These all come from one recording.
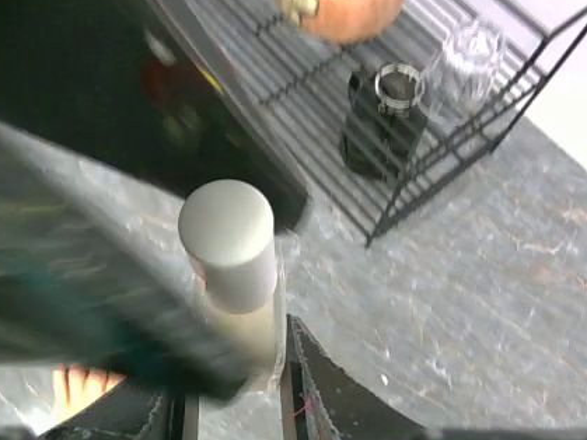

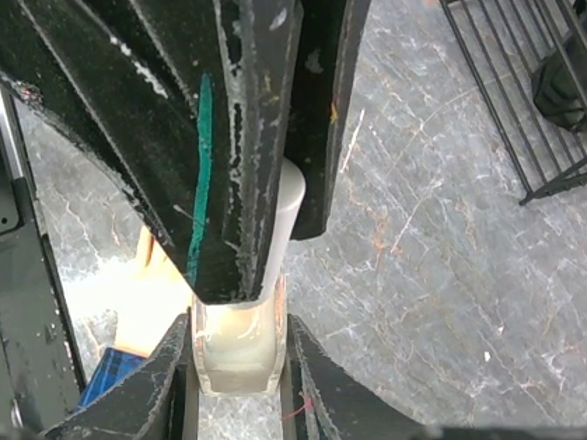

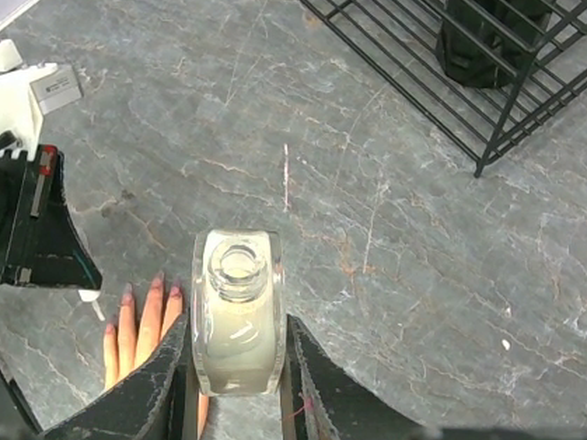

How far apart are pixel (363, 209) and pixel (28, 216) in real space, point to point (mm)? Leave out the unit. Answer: 274
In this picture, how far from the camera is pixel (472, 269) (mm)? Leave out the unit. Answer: 460
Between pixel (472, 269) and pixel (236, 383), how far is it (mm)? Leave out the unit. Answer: 371
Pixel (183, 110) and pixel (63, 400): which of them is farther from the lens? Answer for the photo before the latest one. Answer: pixel (63, 400)
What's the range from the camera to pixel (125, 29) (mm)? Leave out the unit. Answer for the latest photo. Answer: 596
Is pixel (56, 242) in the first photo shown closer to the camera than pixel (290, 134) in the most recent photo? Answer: Yes
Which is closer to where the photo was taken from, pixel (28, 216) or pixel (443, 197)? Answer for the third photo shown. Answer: pixel (28, 216)
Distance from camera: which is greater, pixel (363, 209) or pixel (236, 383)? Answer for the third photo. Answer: pixel (363, 209)
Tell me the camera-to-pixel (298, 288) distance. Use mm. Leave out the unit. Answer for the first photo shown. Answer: 589
